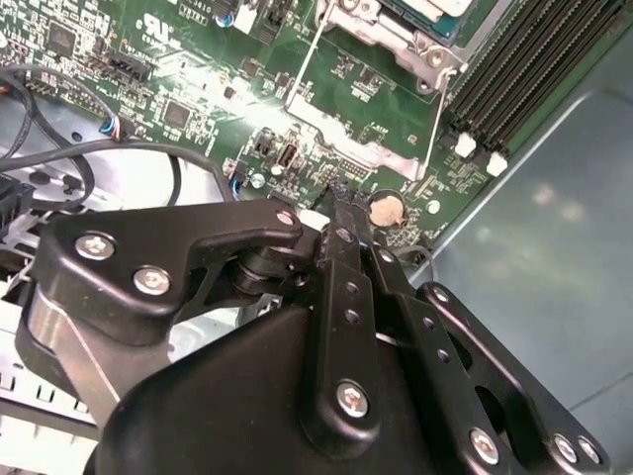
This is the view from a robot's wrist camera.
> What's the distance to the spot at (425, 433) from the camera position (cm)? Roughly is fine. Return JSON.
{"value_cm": 7}
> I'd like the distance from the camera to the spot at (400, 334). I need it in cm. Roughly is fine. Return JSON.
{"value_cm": 9}
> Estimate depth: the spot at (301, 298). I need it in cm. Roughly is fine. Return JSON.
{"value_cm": 10}
